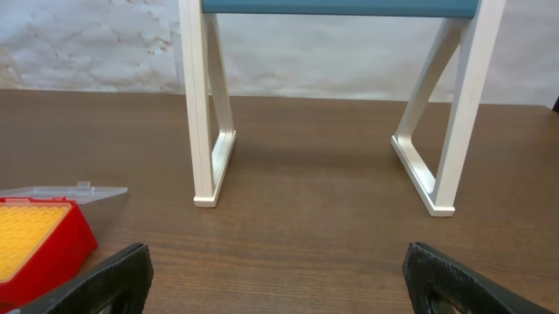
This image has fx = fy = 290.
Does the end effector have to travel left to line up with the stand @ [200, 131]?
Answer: Yes.
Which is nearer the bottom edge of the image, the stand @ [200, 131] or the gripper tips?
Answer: The gripper tips.
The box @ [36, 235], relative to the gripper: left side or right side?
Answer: left
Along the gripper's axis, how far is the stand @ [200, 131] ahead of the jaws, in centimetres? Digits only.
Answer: 22
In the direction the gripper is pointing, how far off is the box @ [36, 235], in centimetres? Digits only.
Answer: 10
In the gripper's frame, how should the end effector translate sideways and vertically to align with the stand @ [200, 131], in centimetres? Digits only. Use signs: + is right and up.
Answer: (-9, -5)
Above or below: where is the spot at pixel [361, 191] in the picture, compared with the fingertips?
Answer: Above.
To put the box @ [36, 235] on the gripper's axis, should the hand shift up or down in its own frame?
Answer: down
